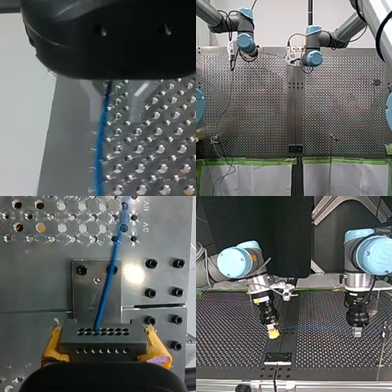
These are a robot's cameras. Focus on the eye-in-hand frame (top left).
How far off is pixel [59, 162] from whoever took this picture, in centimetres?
27.5 cm
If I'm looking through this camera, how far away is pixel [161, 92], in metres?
0.324 m
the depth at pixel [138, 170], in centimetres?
26.7 cm
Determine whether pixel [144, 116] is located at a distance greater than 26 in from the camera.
No
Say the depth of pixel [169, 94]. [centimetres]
32.1 cm
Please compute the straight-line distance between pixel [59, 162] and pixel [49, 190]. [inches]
1.1 in
